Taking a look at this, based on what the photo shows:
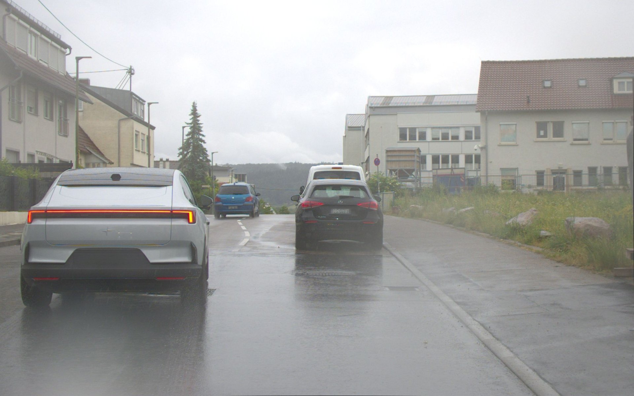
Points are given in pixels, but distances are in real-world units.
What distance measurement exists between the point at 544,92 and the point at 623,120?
5.90m

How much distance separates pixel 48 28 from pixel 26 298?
4370 cm

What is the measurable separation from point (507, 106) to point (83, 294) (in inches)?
2712

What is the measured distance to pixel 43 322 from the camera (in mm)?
11146

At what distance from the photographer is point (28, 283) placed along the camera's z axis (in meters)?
11.3

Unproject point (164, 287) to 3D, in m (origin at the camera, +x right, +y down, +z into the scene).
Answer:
(-1.50, 0.93, 11.31)

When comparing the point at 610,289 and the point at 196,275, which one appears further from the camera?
the point at 610,289

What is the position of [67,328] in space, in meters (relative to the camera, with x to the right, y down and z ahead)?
(-2.49, 1.35, 11.38)

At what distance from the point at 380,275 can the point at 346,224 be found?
122cm

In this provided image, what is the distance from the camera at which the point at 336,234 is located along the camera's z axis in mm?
22417

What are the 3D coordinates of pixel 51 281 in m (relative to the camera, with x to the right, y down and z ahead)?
(-2.63, 0.87, 11.26)

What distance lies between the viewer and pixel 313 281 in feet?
73.6

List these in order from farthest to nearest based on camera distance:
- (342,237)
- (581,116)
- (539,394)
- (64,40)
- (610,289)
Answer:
(581,116) → (64,40) → (342,237) → (610,289) → (539,394)

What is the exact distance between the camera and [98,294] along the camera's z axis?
11.2 meters

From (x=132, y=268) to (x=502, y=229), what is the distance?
16.4 metres

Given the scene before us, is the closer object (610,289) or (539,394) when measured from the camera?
(539,394)

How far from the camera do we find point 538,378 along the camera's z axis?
8.52 metres

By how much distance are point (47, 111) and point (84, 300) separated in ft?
143

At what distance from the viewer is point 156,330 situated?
11146 millimetres

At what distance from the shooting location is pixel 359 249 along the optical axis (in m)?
23.5

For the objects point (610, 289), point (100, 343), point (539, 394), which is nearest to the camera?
point (539, 394)

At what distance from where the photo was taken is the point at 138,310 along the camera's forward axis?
36.9 feet
